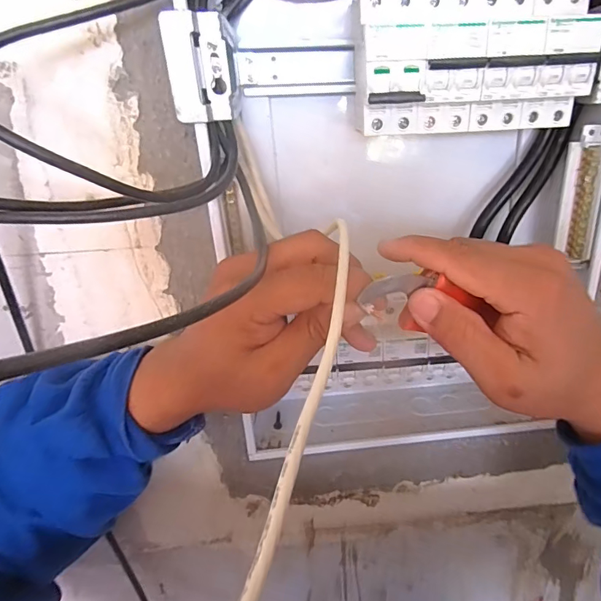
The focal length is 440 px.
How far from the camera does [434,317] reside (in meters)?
0.233

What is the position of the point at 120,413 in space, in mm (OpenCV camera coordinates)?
(-107, 67, 284)

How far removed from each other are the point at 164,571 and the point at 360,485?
0.217 metres

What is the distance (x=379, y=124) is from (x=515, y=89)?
8.8 centimetres

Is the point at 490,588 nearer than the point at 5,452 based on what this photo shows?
No

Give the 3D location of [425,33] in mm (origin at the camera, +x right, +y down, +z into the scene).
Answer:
(73, -156, 239)

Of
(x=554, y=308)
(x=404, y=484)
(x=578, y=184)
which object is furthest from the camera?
(x=404, y=484)

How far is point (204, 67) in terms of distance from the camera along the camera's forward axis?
25.7 cm

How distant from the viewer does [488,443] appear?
391mm

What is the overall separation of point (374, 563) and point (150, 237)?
395 mm

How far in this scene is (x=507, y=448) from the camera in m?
0.393

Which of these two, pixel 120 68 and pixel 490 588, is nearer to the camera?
pixel 120 68

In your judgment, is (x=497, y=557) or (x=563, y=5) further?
(x=497, y=557)

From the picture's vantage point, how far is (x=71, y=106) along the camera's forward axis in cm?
27.1

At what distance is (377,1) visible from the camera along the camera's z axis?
0.251 metres

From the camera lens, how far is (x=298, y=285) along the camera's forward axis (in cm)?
23.2

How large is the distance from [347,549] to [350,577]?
44 millimetres

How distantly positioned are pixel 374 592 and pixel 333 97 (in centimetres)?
50.0

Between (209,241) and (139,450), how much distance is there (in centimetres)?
13.9

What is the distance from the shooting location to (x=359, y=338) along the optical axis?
0.295 m

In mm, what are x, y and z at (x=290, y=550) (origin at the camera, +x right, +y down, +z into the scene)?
(-7, 245, 453)

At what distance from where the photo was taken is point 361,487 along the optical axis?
416mm

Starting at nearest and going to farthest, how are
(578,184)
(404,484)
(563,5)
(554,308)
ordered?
(554,308) → (563,5) → (578,184) → (404,484)
